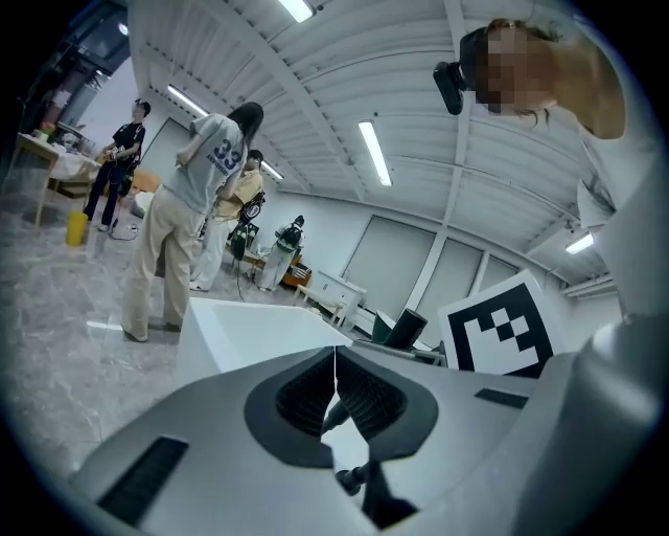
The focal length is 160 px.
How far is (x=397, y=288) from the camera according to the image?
3196mm

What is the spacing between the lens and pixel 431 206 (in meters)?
2.84

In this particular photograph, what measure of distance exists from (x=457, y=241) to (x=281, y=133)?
170.32 inches

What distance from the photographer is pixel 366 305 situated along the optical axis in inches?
134.80

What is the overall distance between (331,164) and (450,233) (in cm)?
295.9

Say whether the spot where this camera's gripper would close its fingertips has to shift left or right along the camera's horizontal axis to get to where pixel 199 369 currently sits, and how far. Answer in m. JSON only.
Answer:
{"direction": "left", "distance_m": 0.400}

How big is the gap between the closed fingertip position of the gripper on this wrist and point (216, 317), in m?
0.58

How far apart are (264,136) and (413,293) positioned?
483.0cm

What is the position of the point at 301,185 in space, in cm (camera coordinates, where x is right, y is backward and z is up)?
(-96.4, -440.7, 255.3)

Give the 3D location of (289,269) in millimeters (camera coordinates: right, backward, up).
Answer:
(-1025, -3567, 7)

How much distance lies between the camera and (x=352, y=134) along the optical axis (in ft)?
6.74

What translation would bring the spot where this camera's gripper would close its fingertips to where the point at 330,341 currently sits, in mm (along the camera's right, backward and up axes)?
(-23, -791, -380)

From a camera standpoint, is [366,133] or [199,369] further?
[366,133]

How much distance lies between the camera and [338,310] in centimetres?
122.0

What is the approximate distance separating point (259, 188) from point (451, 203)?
2.86 metres

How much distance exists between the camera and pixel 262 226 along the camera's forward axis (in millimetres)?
5391

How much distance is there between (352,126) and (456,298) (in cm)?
351.0

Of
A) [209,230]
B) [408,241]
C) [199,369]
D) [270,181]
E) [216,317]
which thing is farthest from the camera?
[270,181]

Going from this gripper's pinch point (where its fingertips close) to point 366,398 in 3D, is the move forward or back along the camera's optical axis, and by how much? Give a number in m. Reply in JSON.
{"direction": "back", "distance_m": 0.030}

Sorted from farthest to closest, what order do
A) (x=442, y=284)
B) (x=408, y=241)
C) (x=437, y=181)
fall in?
(x=408, y=241) > (x=442, y=284) > (x=437, y=181)

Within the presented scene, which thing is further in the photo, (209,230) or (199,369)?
(209,230)

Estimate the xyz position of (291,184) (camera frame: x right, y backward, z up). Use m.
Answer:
(-1.384, -4.717, 2.794)

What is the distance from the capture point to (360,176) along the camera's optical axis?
310.7cm

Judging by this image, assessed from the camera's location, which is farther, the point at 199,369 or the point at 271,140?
the point at 271,140

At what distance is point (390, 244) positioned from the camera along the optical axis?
345.6 cm

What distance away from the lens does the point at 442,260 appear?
111.79 inches

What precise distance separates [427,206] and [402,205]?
1.740 feet
